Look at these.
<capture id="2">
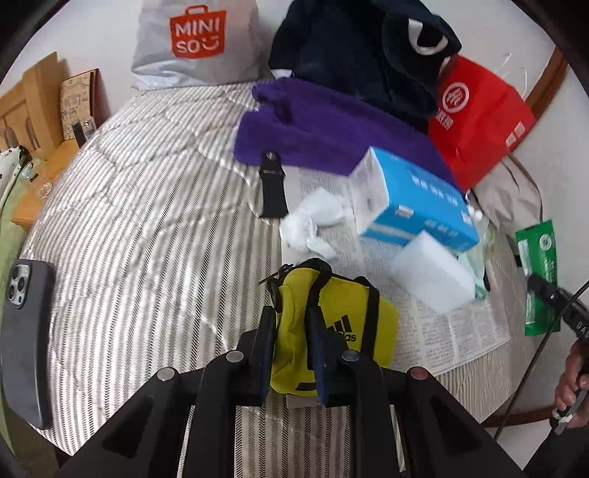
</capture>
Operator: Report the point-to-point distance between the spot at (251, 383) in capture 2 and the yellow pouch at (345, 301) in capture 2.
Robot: Measured point to point, the spot at (251, 383) in capture 2 and the yellow pouch at (345, 301) in capture 2 are 0.086 meters apart.
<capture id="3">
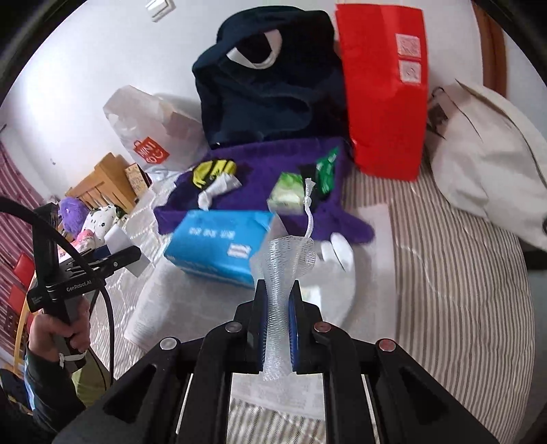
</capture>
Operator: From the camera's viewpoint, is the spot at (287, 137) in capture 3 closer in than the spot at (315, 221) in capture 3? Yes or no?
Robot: No.
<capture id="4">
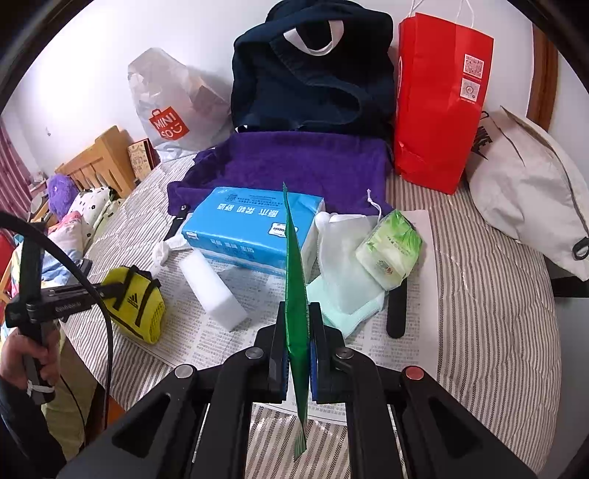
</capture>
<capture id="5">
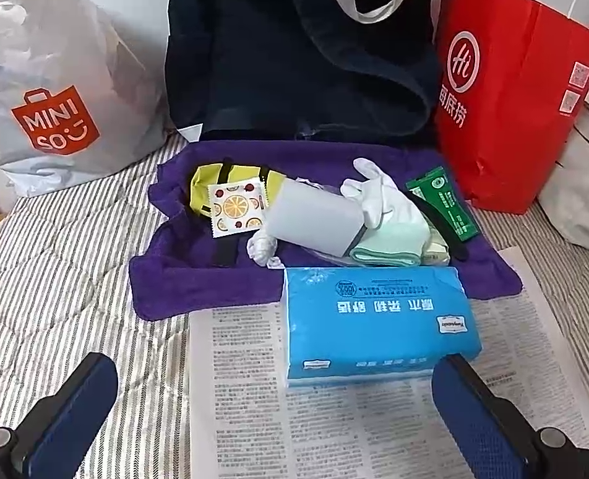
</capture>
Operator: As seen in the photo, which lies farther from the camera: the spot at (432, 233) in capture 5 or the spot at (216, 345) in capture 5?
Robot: Checking the spot at (432, 233) in capture 5 against the spot at (216, 345) in capture 5, the farther from the camera turns out to be the spot at (432, 233) in capture 5.
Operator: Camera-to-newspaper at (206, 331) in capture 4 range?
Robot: The camera is separated from the newspaper at (206, 331) in capture 4 by 0.221 meters.
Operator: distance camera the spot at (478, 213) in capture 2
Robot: The z-distance from the camera to the spot at (478, 213) in capture 2 is 0.224 meters.
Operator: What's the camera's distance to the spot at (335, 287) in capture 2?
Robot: The spot at (335, 287) in capture 2 is at a depth of 0.137 meters.
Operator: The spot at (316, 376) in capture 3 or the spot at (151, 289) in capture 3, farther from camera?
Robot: Depth comparison of the spot at (316, 376) in capture 3 and the spot at (151, 289) in capture 3: the farther is the spot at (151, 289) in capture 3.
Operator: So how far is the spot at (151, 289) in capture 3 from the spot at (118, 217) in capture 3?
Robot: The distance from the spot at (151, 289) in capture 3 to the spot at (118, 217) in capture 3 is 1.109 meters.
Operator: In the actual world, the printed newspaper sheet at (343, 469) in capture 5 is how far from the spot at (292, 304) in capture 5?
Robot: The real-world distance between the printed newspaper sheet at (343, 469) in capture 5 and the spot at (292, 304) in capture 5 is approximately 0.135 meters.
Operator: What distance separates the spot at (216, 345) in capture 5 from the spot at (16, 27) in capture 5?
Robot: Going straight from the spot at (216, 345) in capture 5 to the spot at (16, 27) in capture 5 covers 0.356 meters.
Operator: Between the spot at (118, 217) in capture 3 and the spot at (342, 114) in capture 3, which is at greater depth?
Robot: Between the spot at (342, 114) in capture 3 and the spot at (118, 217) in capture 3, the one that lies farther from the camera is the spot at (118, 217) in capture 3.
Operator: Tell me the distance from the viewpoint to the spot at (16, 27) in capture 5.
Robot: The depth of the spot at (16, 27) in capture 5 is 0.243 meters.
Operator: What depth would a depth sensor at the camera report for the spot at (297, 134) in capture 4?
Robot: By my estimate, the spot at (297, 134) in capture 4 is 0.410 meters from the camera.
